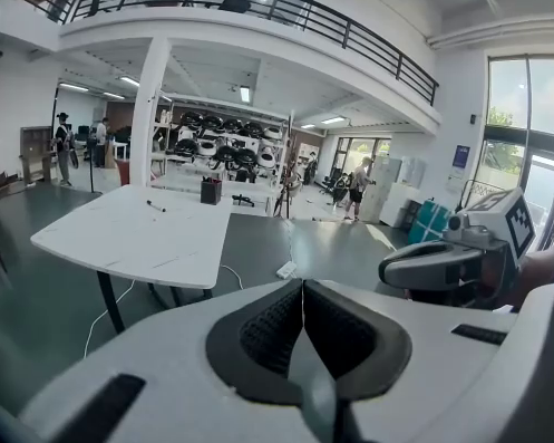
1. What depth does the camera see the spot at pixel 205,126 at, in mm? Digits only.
2080
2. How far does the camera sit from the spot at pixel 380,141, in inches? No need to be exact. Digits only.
173
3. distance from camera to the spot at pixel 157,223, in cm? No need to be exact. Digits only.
61
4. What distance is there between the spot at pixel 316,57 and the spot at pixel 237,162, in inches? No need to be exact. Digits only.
77
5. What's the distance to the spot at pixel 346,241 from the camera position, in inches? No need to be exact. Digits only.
99
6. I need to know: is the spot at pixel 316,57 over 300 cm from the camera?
No
